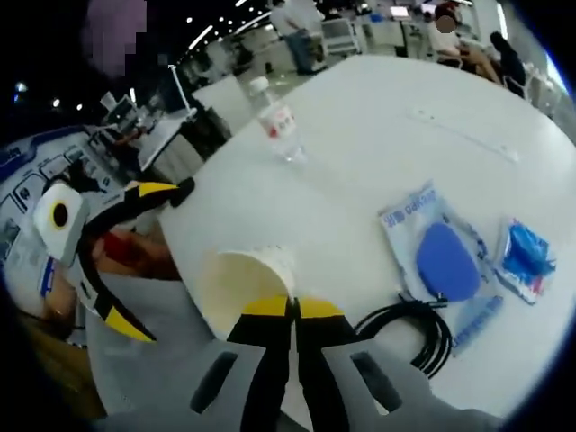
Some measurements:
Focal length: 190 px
distance camera to the spot at 304,131: 424 millimetres
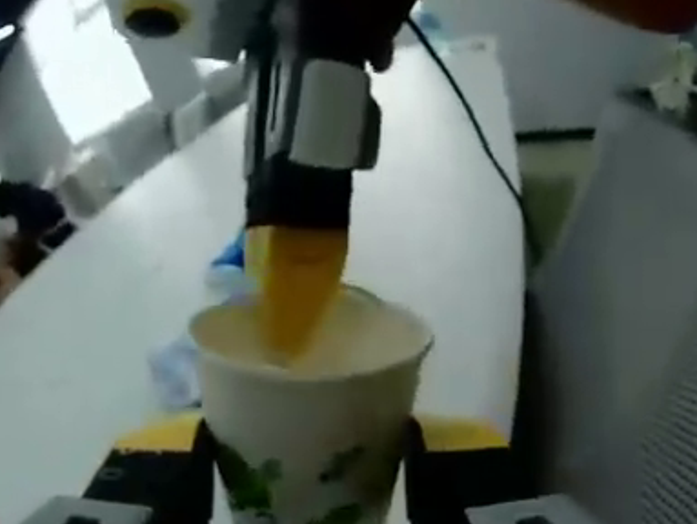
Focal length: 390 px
distance camera to the spot at 117,80: 2840 millimetres
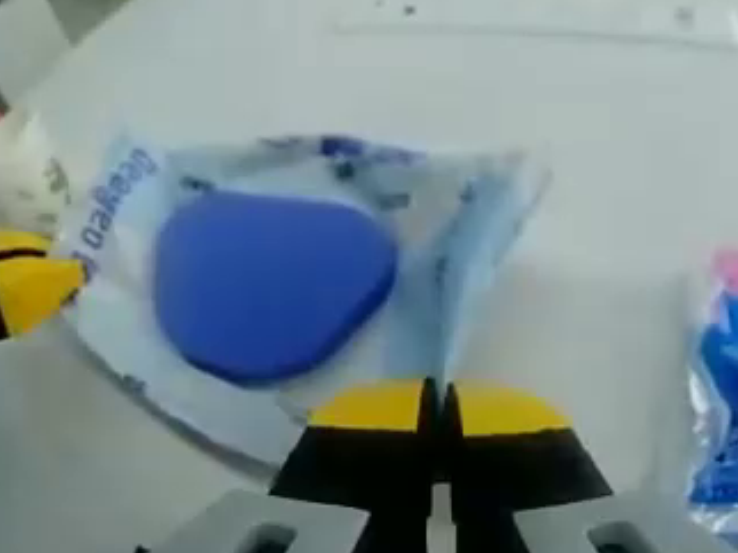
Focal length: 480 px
distance camera to the spot at 512,365: 160 millimetres
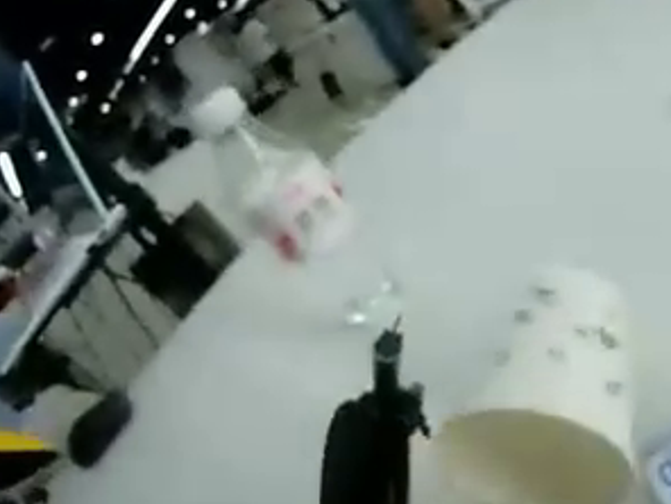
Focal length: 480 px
distance camera to the spot at 572,96: 403 millimetres
